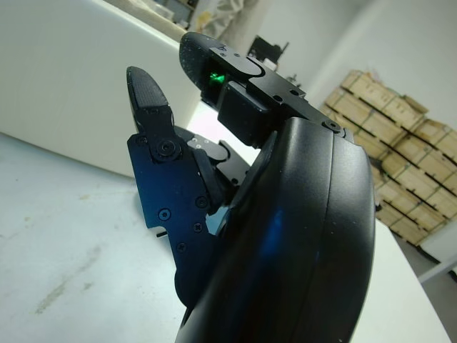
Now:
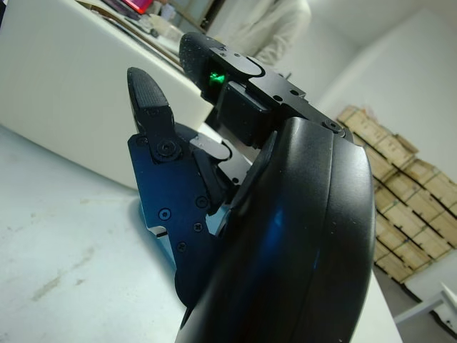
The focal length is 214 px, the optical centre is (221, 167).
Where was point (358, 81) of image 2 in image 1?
[360, 42]
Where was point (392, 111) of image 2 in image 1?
[398, 71]
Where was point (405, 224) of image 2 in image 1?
[418, 186]
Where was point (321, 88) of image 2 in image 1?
[321, 55]
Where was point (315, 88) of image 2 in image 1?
[315, 55]
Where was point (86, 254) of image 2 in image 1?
[91, 254]
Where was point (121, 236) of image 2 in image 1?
[129, 230]
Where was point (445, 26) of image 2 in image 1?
out of view
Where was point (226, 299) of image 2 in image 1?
on the gripper
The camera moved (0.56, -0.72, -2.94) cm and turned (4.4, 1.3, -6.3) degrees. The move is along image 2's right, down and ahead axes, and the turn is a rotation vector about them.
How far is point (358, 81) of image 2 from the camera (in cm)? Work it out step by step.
In image 1: (360, 42)
Lens distortion: small
Without the rotation = (360, 42) rotated by (-4.4, -1.3, 6.3) degrees = (359, 79)
Parallax in y = 79 - 81 = -2 px, too small to triangulate
Estimated depth ≈ 276.6 cm
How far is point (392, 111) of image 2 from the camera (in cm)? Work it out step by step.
In image 1: (398, 71)
Lens distortion: small
Without the rotation = (398, 71) rotated by (-4.4, -1.3, 6.3) degrees = (393, 110)
Parallax in x = 393 - 392 = 1 px, too small to triangulate
Estimated depth ≈ 266.2 cm
